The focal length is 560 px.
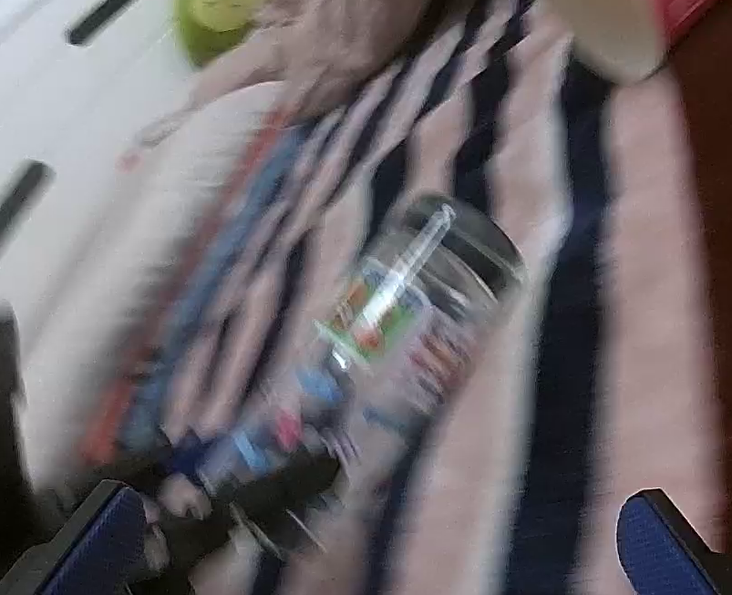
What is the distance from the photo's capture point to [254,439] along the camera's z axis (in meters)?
0.224

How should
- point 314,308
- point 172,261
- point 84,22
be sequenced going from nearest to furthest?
point 314,308
point 172,261
point 84,22

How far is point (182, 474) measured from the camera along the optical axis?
9.29 inches

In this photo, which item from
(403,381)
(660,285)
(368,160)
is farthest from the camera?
(368,160)

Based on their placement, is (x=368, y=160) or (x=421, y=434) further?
(x=368, y=160)

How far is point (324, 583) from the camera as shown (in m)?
0.205

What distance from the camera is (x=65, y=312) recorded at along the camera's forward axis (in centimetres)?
52.4

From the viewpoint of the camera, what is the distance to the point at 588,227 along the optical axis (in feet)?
0.659

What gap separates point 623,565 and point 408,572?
9.4cm

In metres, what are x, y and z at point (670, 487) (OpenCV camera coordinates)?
(0.079, 0.048, 0.125)

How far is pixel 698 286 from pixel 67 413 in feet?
1.562

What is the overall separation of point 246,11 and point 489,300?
111.4 centimetres

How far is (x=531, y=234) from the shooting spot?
22.8cm

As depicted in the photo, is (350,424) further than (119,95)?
No

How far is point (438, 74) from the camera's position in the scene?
17.28 inches

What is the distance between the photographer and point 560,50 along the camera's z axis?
303mm

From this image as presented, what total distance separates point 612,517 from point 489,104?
0.262 metres

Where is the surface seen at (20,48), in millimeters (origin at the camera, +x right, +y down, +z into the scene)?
(-702, -517, 904)

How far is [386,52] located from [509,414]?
463 mm

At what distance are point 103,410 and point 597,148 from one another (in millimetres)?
447

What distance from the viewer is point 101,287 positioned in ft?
1.722

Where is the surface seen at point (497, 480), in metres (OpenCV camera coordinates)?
(0.043, 0.059, 0.173)

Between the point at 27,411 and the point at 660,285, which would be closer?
the point at 660,285
